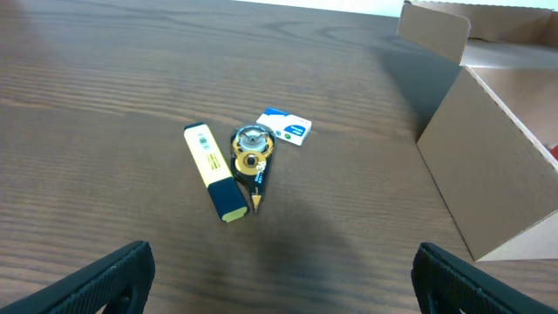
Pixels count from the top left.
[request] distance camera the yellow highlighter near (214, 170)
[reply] 0.254 m
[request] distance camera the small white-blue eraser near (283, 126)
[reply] 0.301 m
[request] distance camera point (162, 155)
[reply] 0.280 m
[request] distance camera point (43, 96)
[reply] 0.324 m
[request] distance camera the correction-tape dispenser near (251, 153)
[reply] 0.273 m
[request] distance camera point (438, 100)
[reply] 0.377 m
